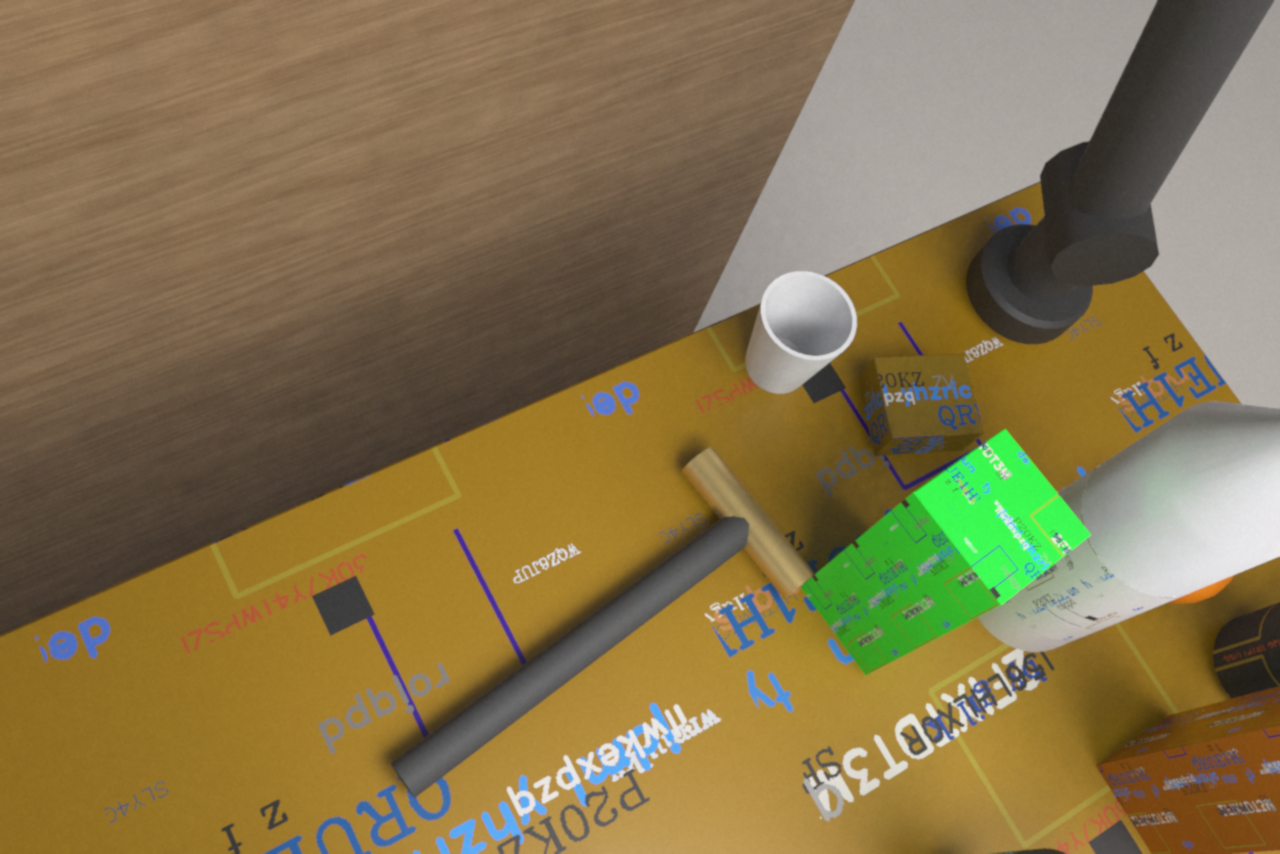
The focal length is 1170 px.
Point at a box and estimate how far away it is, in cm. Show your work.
Location: (945, 555)
Opposite edges: (899, 504), (984, 613)
Apparent size = √((984 − 899)² + (613 − 504)²) = 138 px
Physical size ≈ 7.2 cm
Depth = focal length × physical size / apparent size = 1170 × 7.2 / 138 = 61.0 cm
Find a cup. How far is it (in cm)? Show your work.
Location: (801, 327)
Opposite edges: (746, 366), (841, 289)
Apparent size = √((841 − 746)² + (366 − 289)²) = 122 px
Physical size ≈ 8.5 cm
Depth = focal length × physical size / apparent size = 1170 × 8.5 / 122 = 81.5 cm
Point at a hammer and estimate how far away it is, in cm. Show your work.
Location: (616, 620)
Opposite edges: (411, 794), (762, 509)
Apparent size = √((762 − 411)² + (794 − 509)²) = 452 px
Physical size ≈ 28.5 cm
Depth = focal length × physical size / apparent size = 1170 × 28.5 / 452 = 73.8 cm
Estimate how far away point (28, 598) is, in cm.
141.1
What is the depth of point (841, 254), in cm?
191.9
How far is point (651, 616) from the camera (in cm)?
75.1
